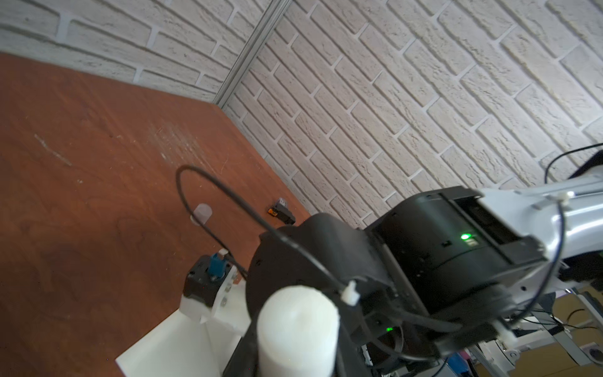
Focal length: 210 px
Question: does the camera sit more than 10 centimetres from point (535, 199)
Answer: Yes

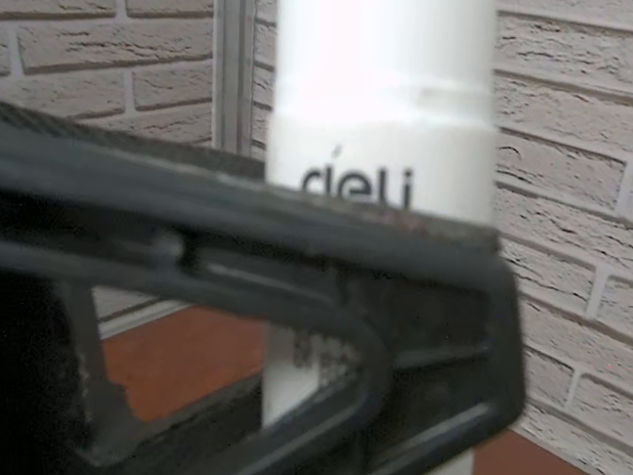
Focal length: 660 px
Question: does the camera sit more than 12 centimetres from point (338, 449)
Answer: No

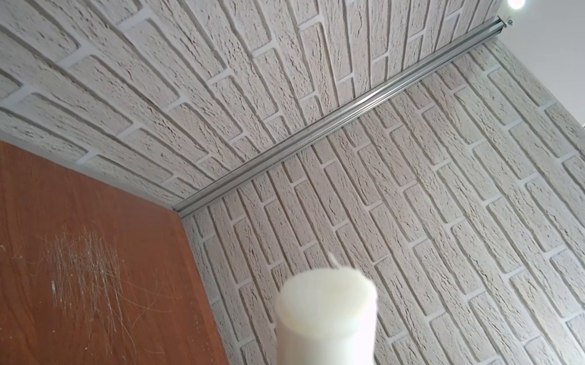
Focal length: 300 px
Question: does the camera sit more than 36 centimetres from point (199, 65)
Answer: Yes

